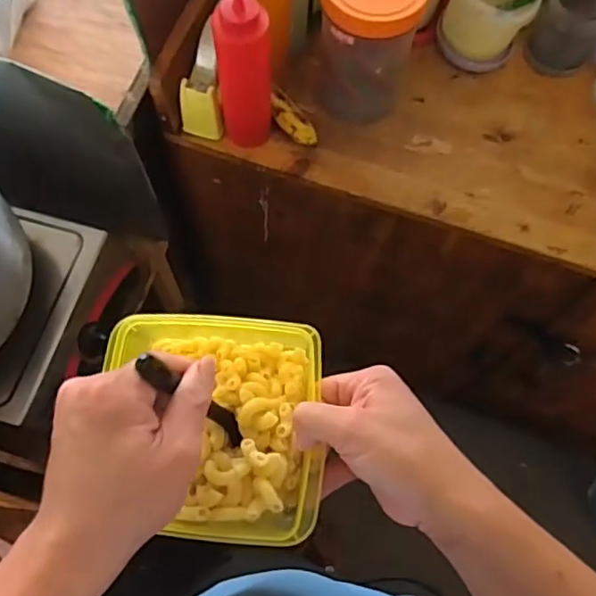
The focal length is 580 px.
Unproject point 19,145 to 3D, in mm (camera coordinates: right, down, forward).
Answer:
(-321, -173, 674)

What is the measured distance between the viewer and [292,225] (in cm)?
95.3

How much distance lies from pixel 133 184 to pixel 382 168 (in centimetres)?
34.0

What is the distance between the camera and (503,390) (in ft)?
4.147

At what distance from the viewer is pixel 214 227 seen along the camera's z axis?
3.486 ft

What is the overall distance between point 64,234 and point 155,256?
0.513 ft

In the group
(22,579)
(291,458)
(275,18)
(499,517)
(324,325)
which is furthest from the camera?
(324,325)

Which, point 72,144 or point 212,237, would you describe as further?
point 212,237

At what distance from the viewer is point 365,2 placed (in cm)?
71.0

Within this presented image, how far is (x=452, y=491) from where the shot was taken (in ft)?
1.007

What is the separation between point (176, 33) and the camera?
757 mm

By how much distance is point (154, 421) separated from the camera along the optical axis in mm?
301

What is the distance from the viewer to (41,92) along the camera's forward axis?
65.7cm

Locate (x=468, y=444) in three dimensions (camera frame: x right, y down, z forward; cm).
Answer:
(44.3, 38.3, 149.5)

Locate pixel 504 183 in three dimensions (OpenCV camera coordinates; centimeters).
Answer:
(28.2, -15.5, 81.8)

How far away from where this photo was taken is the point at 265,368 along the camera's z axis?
1.334 ft

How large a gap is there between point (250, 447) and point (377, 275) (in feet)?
2.268

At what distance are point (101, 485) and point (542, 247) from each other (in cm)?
67.4

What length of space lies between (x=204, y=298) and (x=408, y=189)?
55.4 cm

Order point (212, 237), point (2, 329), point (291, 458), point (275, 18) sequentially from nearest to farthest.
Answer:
point (291, 458) → point (2, 329) → point (275, 18) → point (212, 237)

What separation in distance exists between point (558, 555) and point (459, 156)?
632 millimetres

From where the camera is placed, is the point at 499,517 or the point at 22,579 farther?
the point at 499,517

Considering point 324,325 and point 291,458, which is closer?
point 291,458
